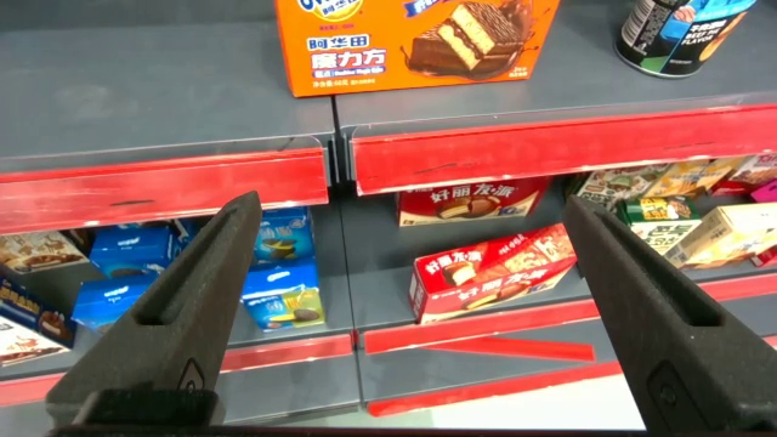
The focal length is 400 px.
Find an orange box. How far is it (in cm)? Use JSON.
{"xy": [413, 44], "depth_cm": 27.6}
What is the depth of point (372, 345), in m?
0.63
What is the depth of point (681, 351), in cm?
7.3
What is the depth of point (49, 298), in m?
0.59
